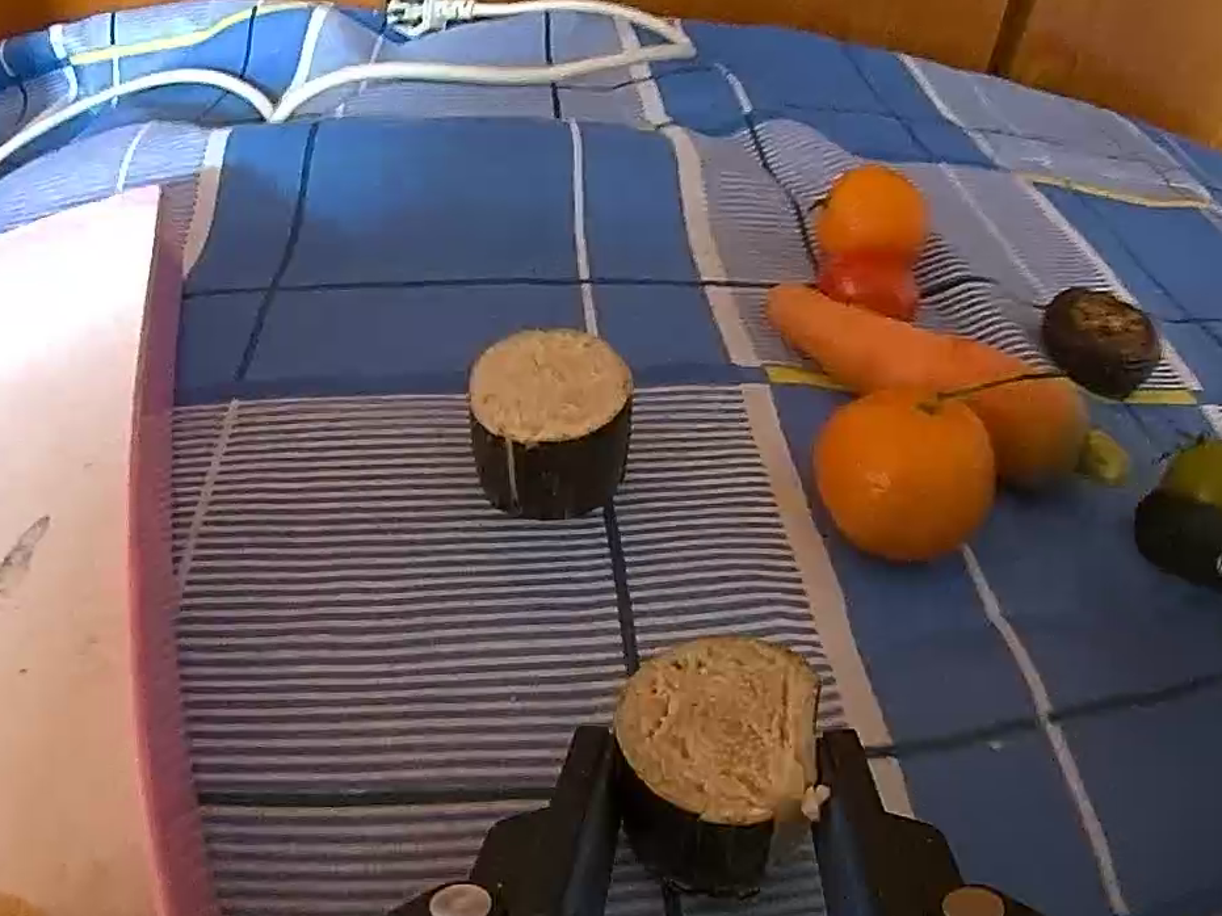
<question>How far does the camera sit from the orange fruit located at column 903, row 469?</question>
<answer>16.0 centimeters</answer>
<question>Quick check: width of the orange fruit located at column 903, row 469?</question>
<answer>3.9 centimeters</answer>
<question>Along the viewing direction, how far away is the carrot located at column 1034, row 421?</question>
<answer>18.3 centimeters</answer>
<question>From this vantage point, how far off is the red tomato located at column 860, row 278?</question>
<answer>22.1 centimeters</answer>
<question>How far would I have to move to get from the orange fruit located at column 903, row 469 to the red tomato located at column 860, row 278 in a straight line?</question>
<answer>8.6 centimeters</answer>
